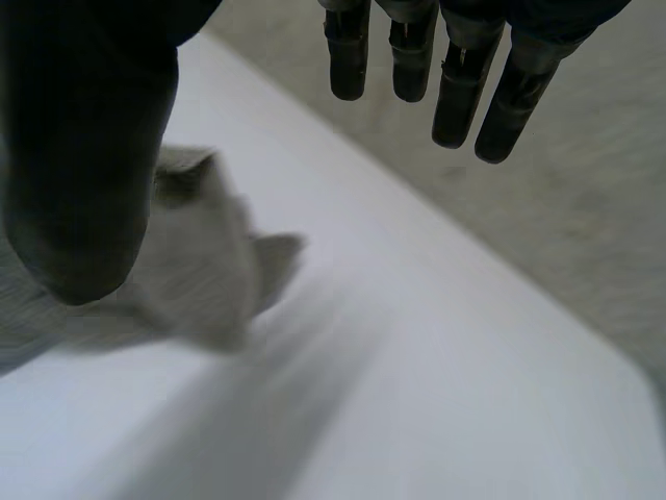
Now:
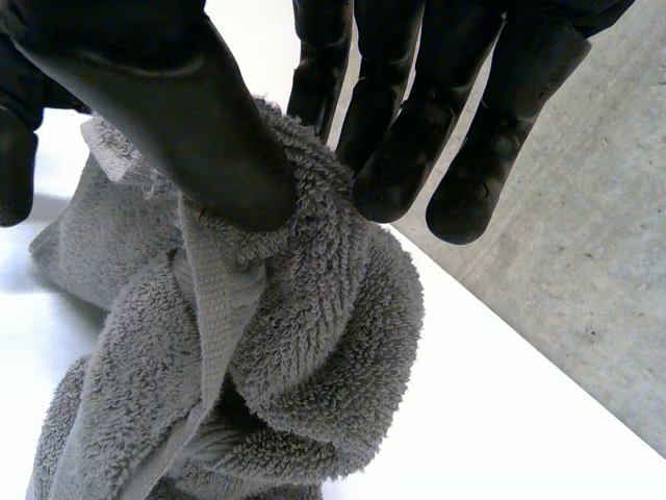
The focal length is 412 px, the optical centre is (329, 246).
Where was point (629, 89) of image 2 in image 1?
out of view
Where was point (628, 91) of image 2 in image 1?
out of view
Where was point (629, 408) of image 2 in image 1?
[486, 230]
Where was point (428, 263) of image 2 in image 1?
[313, 119]
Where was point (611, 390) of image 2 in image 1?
[473, 217]
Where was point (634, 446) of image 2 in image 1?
[485, 259]
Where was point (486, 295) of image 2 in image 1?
[369, 145]
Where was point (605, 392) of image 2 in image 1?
[468, 219]
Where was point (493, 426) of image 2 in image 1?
[359, 261]
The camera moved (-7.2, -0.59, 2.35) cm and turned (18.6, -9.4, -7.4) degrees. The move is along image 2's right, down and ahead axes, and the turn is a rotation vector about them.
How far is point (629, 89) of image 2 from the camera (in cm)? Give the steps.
In image 1: out of view, so can't triangulate
Estimated depth: about 59.1 cm
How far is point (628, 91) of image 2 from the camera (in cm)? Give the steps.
In image 1: out of view, so can't triangulate
Estimated depth: about 59.2 cm
